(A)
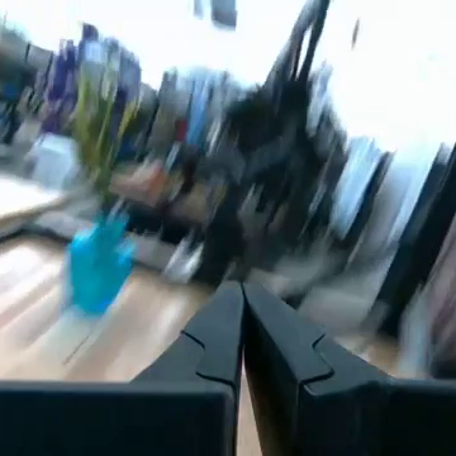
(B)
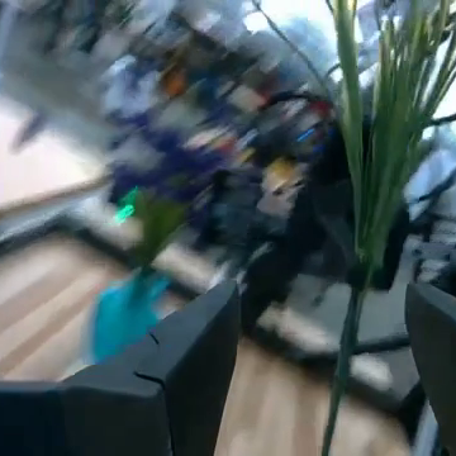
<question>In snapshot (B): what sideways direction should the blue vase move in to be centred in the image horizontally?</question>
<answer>Right.</answer>
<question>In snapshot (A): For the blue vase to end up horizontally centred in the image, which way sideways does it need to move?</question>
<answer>Right.</answer>
